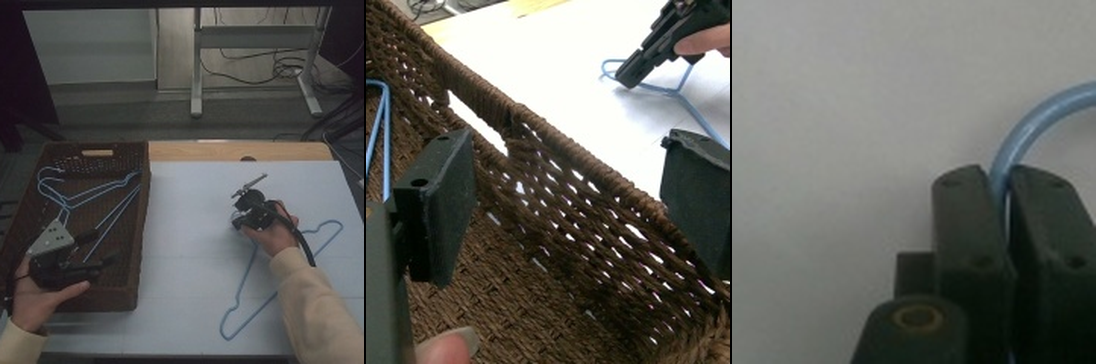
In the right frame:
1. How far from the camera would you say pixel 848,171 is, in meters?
0.121 m
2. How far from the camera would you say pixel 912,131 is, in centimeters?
12.2 cm
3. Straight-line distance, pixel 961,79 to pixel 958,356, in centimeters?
7.3 cm
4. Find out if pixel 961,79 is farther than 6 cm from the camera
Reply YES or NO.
YES
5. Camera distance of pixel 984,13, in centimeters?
12.6 cm
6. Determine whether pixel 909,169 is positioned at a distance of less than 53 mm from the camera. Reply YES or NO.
NO
